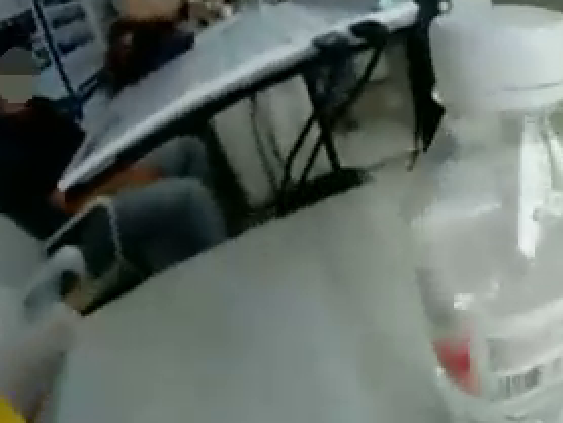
What's the range from the camera to pixel 156,219?
[A] 119 centimetres
[B] 74 centimetres
Answer: A
Distance of pixel 515,116 from camera < 4 centimetres?
[A] Yes
[B] No
Answer: B
distance camera pixel 399,405
[A] 19 centimetres
[B] 35 centimetres
[C] 64 centimetres
[D] 116 centimetres
Answer: A
In this picture, how far from the camera is pixel 452,371?
[A] 115 centimetres
[B] 25 centimetres
[C] 54 centimetres
[D] 12 centimetres
Answer: D
How far into the scene is pixel 541,367, counting from the camera?
[A] 5 centimetres
[B] 10 centimetres
Answer: B
How much is the distance from pixel 515,116 to pixel 452,371?
[A] 6 centimetres
[B] 3 centimetres
[C] 4 centimetres
[D] 8 centimetres
Answer: D
